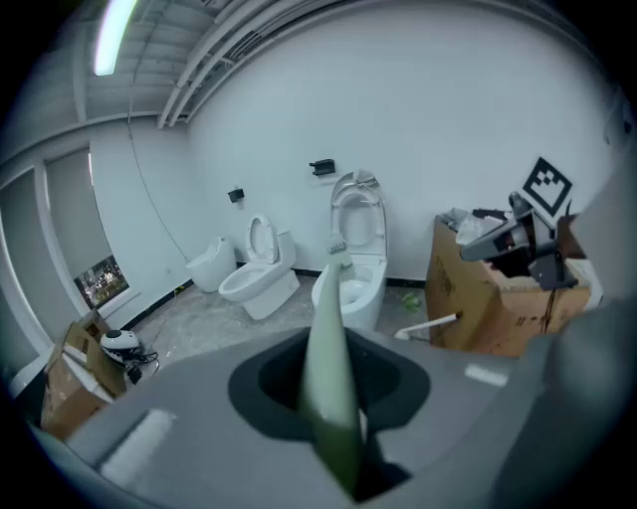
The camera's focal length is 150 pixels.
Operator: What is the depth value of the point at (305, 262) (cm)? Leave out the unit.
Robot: 162.5
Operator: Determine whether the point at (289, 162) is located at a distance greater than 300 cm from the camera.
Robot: No
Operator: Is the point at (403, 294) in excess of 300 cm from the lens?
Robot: No
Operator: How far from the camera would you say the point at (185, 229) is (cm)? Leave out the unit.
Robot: 181.7
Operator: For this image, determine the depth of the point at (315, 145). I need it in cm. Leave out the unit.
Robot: 105.3
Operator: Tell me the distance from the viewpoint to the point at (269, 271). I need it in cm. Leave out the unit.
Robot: 114.6
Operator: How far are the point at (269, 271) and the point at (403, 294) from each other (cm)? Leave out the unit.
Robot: 112.7
